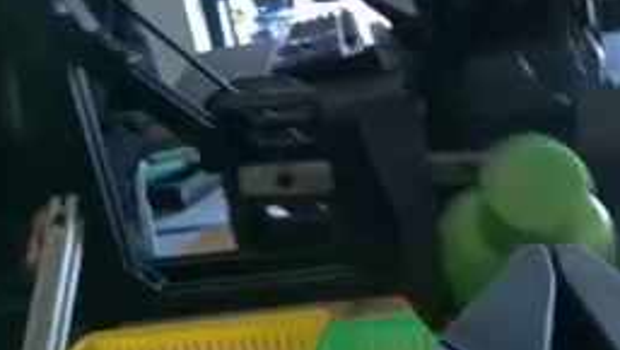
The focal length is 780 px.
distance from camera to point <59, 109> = 23 inches.
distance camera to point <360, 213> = 10 inches.
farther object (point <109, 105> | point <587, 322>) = Point <109, 105>.
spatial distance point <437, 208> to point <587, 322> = 5 inches.
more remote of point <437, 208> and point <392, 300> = Point <392, 300>.
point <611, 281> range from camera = 3 inches.
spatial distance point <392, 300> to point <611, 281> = 20 inches.
